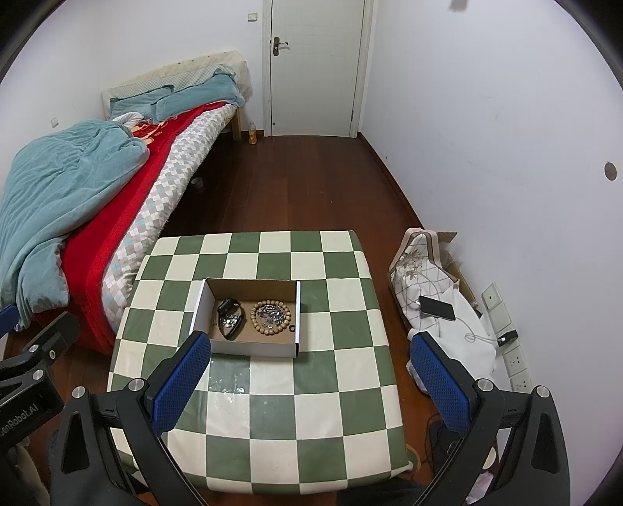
Guess how far the open cardboard box at 202,306 is from the lens.
Answer:
~0.40 m
What depth does the camera see the phone at 437,308 at?
Answer:
~0.76 m
camera to point 328,101 distance pls
Answer:
~1.91 m
Camera distance of the closed door at 317,65?
Answer:
~1.61 m
Quick check: how far is the green-and-white checked table at 272,412 from the closed door at 317,65?
Answer:
~2.40 m
For this image, determine the depth of point 385,99.
Answer:
~1.47 m
How far off is the phone at 437,308 from point 409,210?
Answer:
~0.80 m
If you stretched a string from the open cardboard box at 202,306 straight to point 309,183, how long would it be?
Answer:
~1.36 m
